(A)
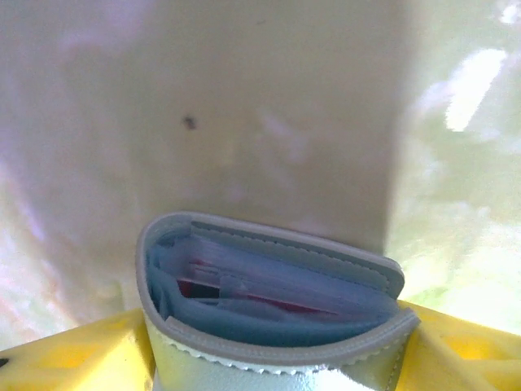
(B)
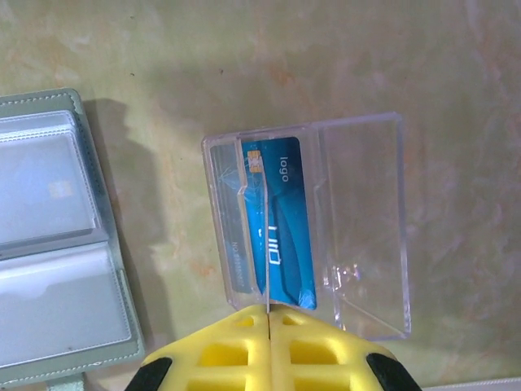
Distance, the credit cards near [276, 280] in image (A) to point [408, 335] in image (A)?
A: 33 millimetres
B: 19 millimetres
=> A
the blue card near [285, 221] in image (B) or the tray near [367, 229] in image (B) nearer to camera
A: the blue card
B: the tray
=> A
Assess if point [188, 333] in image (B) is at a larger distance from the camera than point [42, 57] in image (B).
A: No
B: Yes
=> B
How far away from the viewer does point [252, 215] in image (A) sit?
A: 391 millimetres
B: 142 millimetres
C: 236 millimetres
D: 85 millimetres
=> D
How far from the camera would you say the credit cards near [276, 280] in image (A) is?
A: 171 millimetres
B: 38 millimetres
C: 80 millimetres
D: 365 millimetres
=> C
